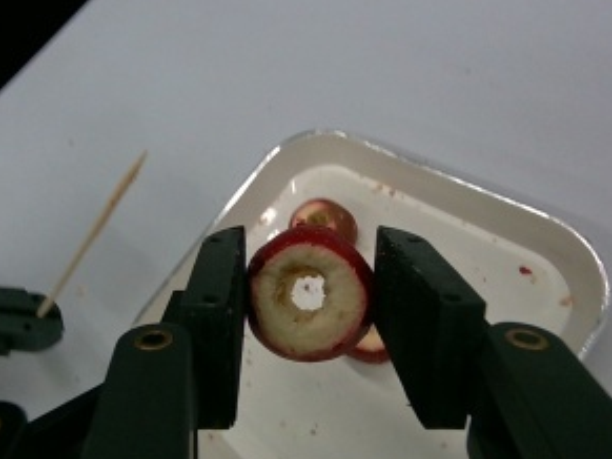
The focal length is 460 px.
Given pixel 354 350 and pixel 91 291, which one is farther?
pixel 91 291

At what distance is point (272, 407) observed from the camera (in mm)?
182

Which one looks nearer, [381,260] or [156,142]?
[381,260]

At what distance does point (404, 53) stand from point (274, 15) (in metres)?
0.110

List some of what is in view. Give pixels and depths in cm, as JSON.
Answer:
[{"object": "tray", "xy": [564, 257], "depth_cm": 16.6}]

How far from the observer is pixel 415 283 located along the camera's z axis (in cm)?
7.9

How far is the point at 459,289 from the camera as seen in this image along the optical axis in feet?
0.240

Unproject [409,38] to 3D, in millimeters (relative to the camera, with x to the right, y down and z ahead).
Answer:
(56, -105, 256)

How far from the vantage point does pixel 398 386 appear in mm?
171

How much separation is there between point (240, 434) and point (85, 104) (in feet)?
0.950

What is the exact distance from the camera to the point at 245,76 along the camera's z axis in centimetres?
29.2

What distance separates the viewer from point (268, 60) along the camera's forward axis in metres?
0.293

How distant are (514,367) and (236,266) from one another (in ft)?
0.159

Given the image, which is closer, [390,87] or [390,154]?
[390,154]

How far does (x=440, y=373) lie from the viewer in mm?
73

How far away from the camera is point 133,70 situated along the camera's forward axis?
13.64 inches

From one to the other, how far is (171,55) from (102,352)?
223mm

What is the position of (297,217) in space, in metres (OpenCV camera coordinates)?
(-0.004, -0.005, 0.200)
